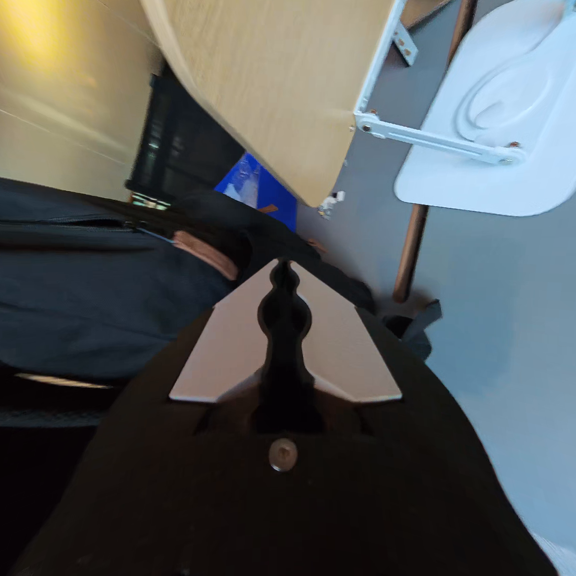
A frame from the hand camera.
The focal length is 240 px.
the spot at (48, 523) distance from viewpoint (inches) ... 1.7
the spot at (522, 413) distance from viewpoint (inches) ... 7.9
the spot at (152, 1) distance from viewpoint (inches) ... 3.1
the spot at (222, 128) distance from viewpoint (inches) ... 38.5
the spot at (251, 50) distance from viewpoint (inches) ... 4.5
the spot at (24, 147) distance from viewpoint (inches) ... 57.8
